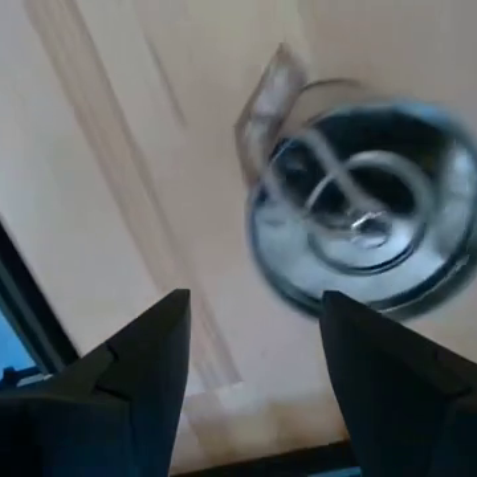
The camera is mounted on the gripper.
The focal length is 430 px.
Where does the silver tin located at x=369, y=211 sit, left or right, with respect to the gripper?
Right, as far as I can tell.
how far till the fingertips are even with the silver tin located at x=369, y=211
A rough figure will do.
Around 11 cm forward.
